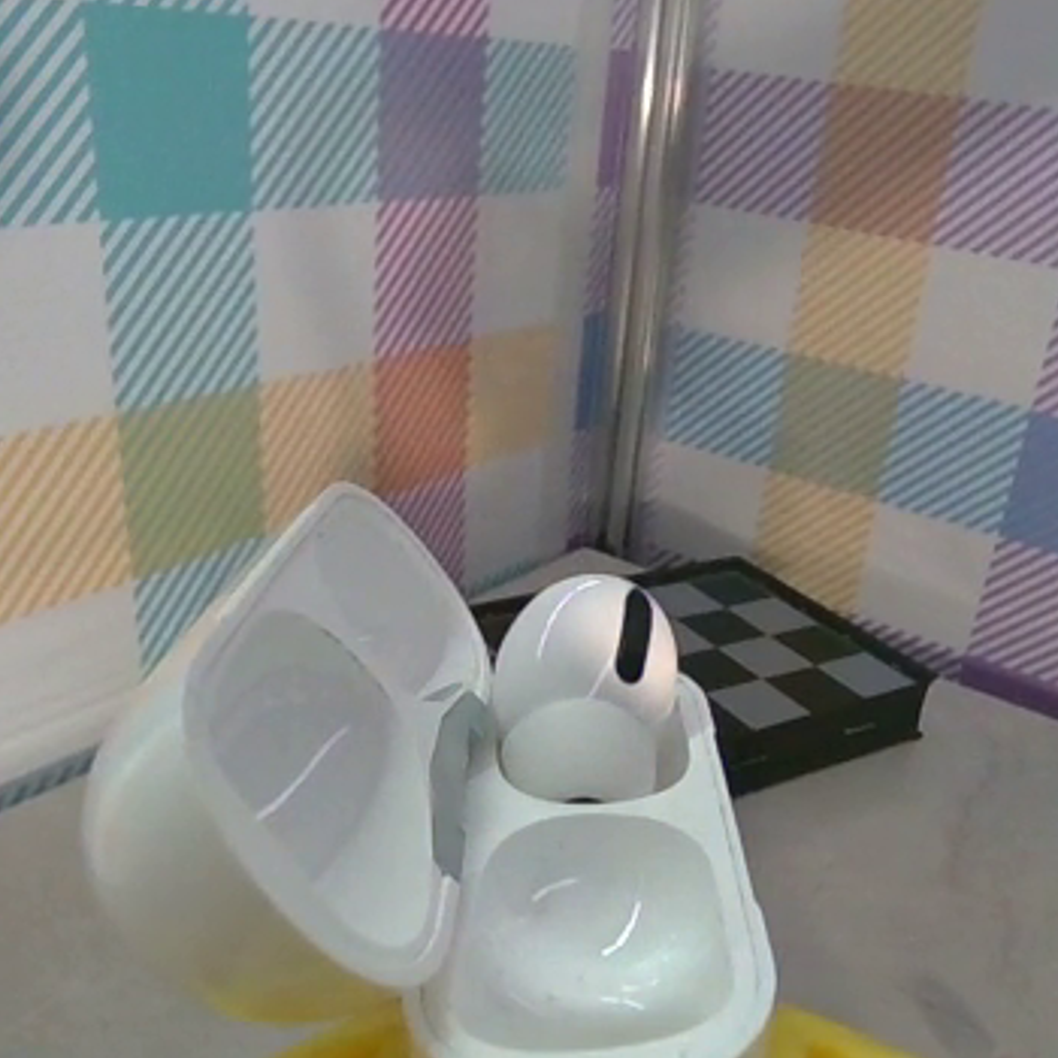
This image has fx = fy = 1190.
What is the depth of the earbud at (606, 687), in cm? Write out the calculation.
True size ≈ 1.3 cm
Edges: (494, 687), (672, 687)
Size in pixels = 672 - 494 = 178 px
Depth = focal length · true size / size in pixels = 1190 · 1.3 / 178 = 8.7 cm
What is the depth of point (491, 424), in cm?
81.5
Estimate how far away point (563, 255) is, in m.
0.820
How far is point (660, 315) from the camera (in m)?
0.882
